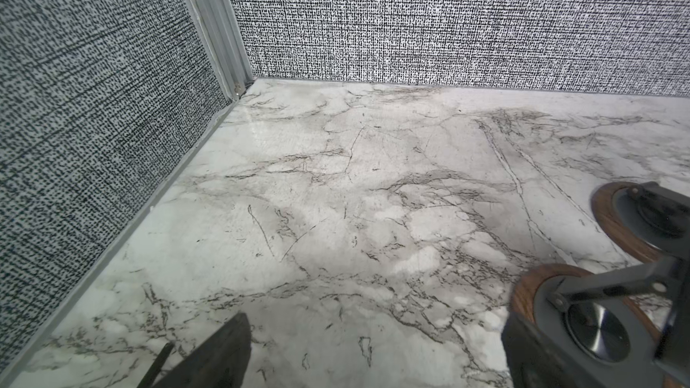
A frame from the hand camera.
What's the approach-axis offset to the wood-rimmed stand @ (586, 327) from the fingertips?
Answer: 4.4 cm.
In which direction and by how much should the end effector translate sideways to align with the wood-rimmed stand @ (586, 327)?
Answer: Right: 13.5 cm.
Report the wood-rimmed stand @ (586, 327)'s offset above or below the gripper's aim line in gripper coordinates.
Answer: Down: 6.3 cm.
